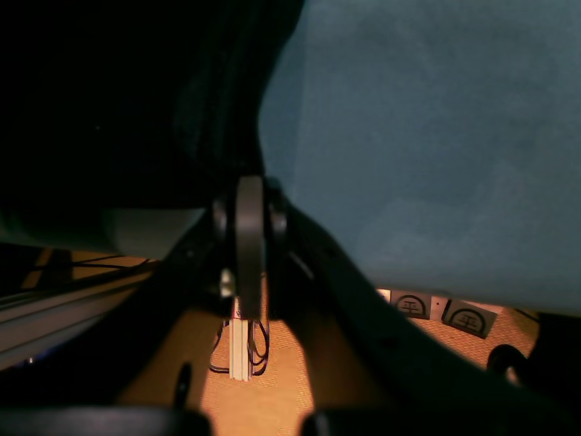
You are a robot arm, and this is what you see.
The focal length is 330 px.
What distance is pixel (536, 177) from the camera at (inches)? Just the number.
7.0
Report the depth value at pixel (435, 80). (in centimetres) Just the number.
18.6
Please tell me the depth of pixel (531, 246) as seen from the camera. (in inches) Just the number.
7.0
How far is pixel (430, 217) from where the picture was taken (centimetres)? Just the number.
18.7
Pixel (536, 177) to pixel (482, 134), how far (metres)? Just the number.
0.033
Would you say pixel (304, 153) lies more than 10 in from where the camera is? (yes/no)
No.
